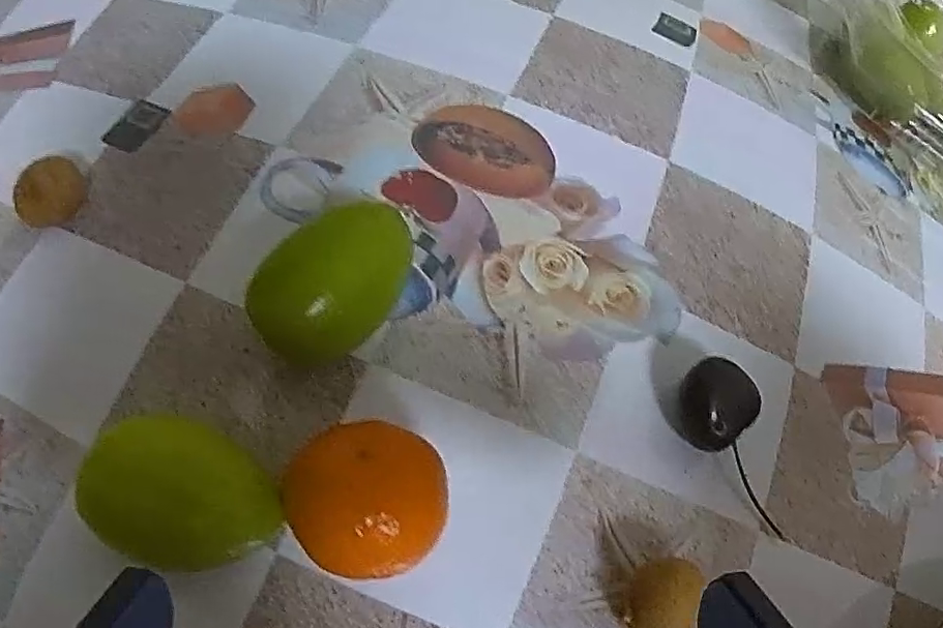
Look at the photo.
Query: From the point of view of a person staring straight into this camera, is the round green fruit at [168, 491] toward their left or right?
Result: right
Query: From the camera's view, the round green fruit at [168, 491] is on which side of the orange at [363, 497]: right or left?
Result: left
